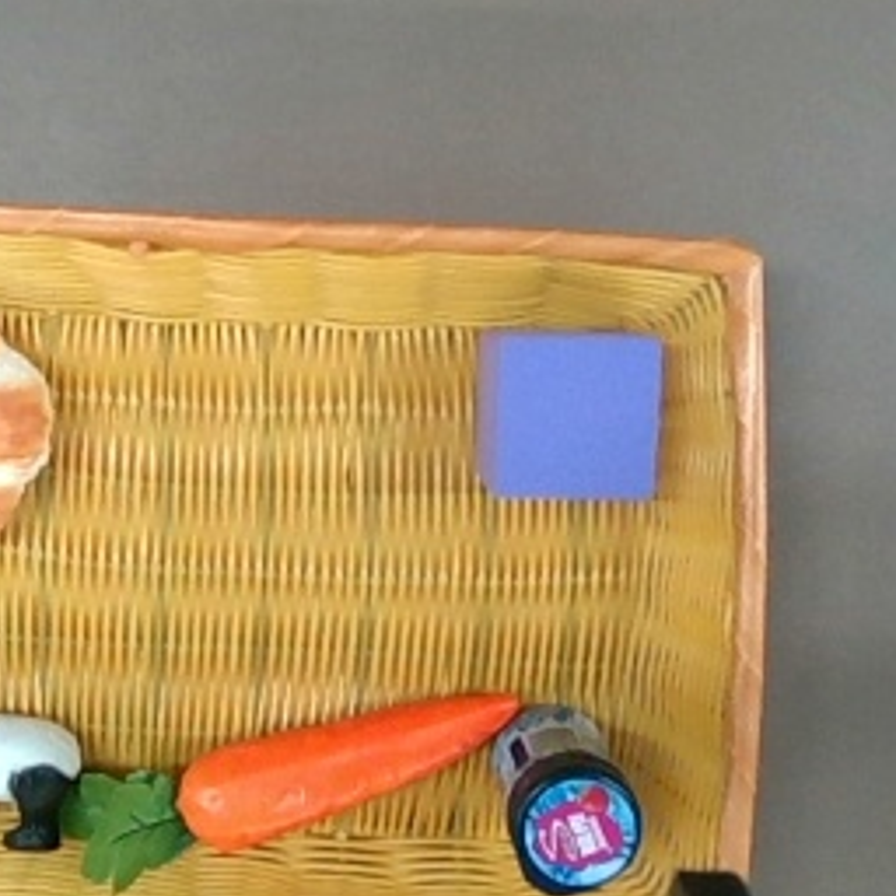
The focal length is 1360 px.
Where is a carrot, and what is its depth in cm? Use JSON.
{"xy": [260, 789], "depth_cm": 54.1}
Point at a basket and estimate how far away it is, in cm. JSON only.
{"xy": [260, 544], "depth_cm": 56.7}
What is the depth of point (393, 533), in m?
0.57
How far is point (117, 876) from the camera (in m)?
0.53
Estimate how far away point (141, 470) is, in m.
0.56
